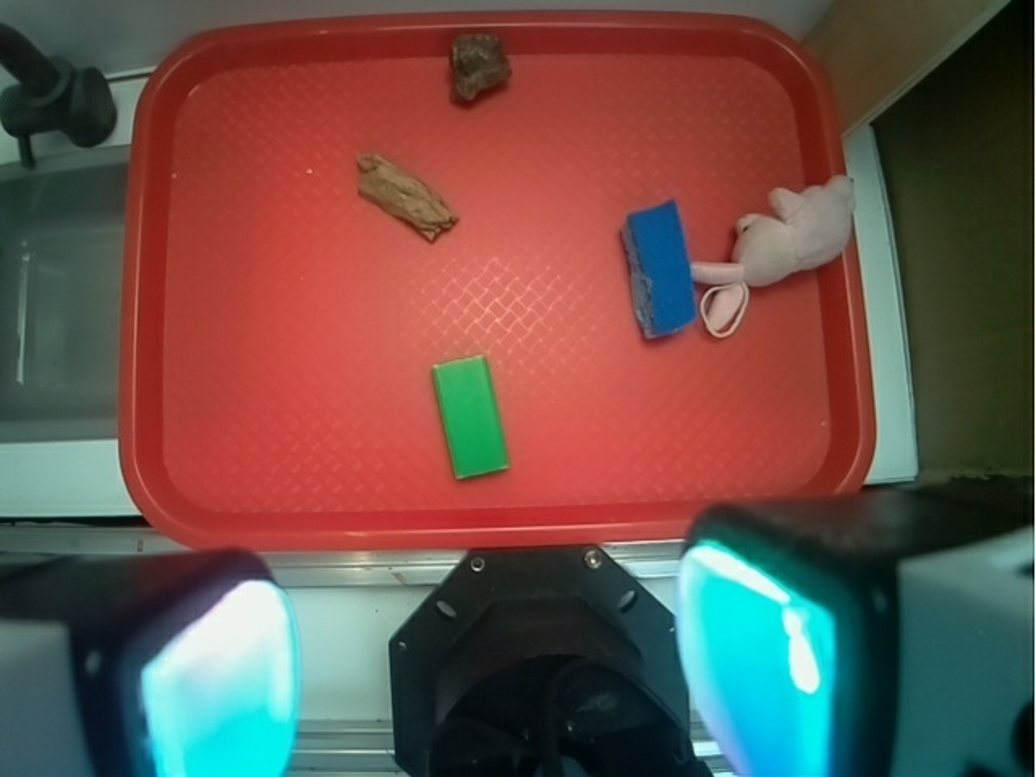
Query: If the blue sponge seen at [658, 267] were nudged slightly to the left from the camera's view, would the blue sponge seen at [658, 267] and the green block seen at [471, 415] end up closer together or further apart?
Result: Closer together
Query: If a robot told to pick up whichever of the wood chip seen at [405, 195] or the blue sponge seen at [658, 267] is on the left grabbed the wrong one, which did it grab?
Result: The blue sponge
